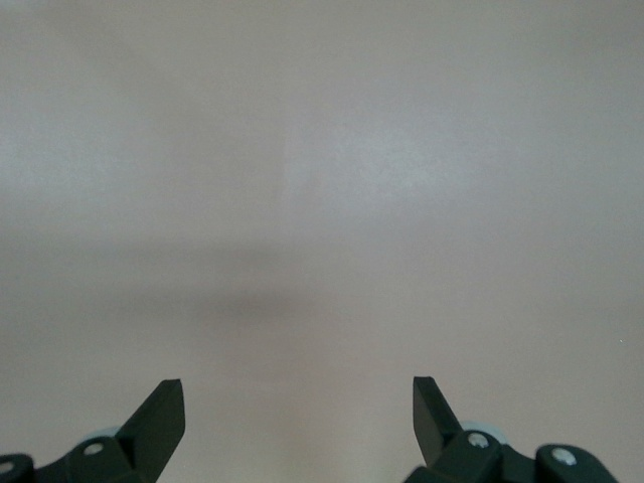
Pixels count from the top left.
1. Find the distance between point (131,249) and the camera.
approximately 24.5 in
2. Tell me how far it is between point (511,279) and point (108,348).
approximately 26.6 in
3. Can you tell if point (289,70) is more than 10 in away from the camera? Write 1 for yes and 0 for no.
1
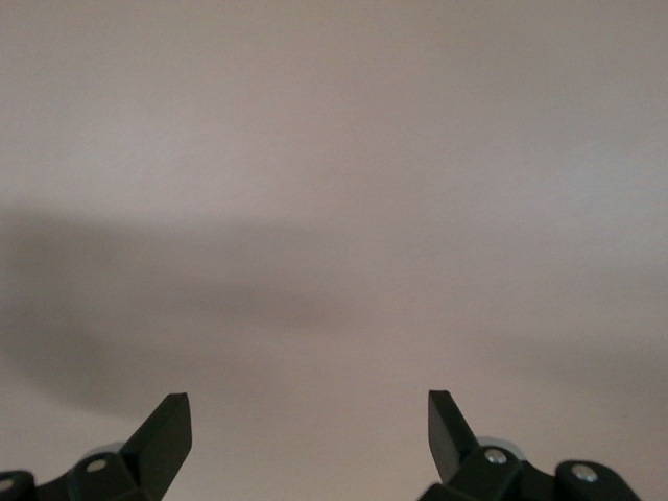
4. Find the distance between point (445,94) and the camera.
approximately 15.2 in
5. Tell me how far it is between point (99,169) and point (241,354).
approximately 10.3 in
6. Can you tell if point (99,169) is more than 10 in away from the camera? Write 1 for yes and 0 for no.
1
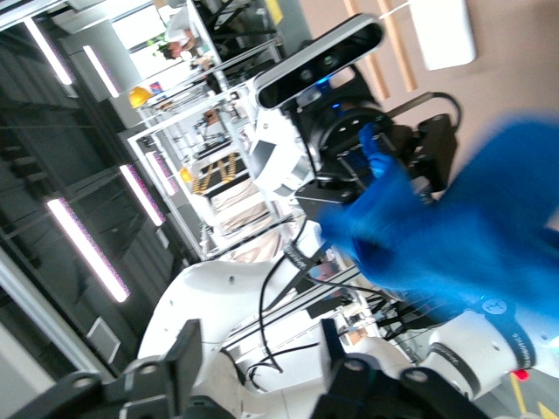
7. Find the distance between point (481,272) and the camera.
approximately 6.6 in
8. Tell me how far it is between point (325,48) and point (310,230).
approximately 9.3 in
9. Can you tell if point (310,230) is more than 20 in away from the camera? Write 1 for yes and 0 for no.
0
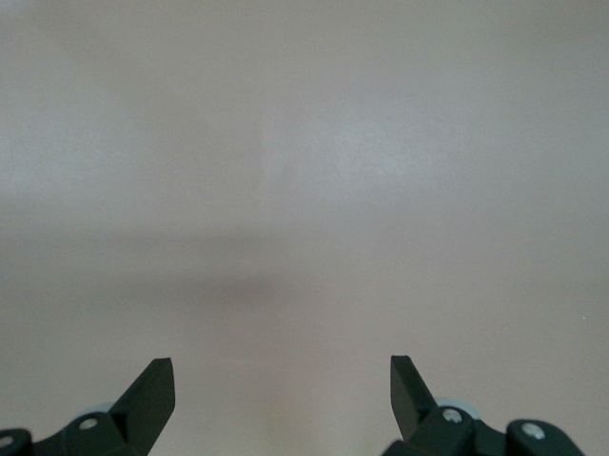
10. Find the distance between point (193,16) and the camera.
approximately 22.7 in
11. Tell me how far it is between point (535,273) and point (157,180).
approximately 26.1 in
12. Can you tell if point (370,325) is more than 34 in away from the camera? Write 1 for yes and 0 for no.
0
